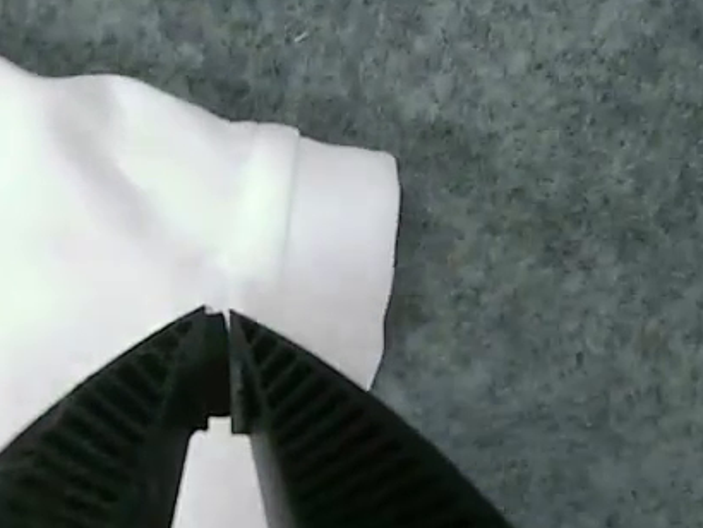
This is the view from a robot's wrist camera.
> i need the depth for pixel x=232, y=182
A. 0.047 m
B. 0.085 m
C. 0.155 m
C.
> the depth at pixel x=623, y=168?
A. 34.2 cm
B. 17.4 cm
B.
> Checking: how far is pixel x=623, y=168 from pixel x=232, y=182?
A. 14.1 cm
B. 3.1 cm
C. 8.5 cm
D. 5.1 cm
C.
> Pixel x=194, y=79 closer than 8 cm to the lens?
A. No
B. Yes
A.
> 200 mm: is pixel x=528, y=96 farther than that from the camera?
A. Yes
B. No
B.
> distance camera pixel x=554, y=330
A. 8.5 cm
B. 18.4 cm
B.
